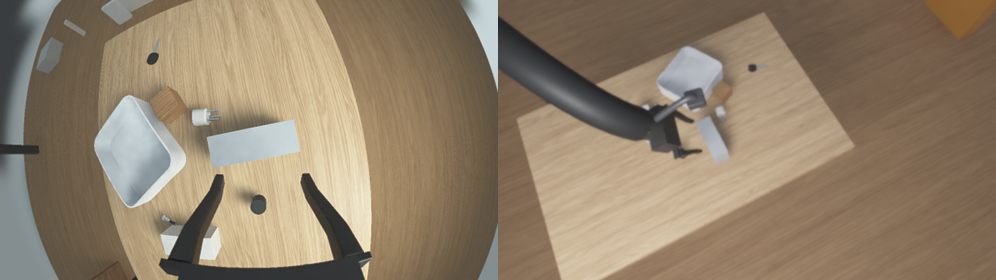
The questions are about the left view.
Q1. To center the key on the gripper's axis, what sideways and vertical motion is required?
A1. Left: 0.205 meters and up: 0.118 meters

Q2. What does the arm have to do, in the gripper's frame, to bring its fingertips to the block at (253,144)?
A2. Left: 0.009 meters, up: 0.001 meters and forward: 0.065 meters

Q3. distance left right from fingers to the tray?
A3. Left: 0.220 meters

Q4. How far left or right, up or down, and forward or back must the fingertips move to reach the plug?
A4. Left: 0.081 meters, up: 0.018 meters and forward: 0.115 meters

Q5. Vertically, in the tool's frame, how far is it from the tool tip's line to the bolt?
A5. Down: 0.144 meters

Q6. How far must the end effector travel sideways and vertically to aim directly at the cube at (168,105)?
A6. Left: 0.135 meters and up: 0.038 meters

